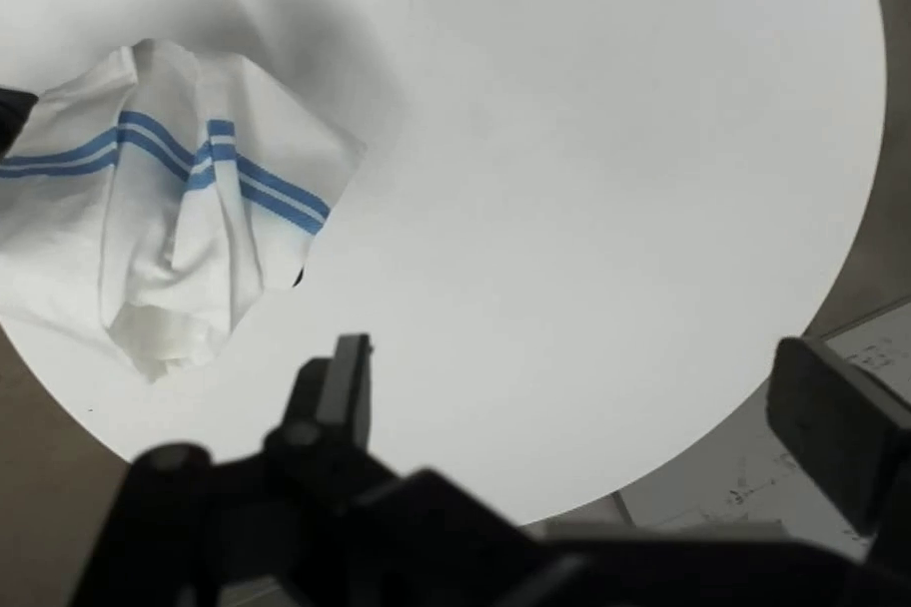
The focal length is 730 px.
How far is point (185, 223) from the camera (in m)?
0.430
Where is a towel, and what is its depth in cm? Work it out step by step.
Location: (142, 219)
Opposite edges: (41, 324), (272, 77)
Apparent size = √((272 - 41)² + (324 - 77)²) = 338 px
True size ≈ 20.4 cm
Distance = focal length × true size / apparent size = 730 × 20.4 / 338 = 44.1 cm
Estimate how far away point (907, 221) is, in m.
1.657
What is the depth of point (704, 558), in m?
0.093
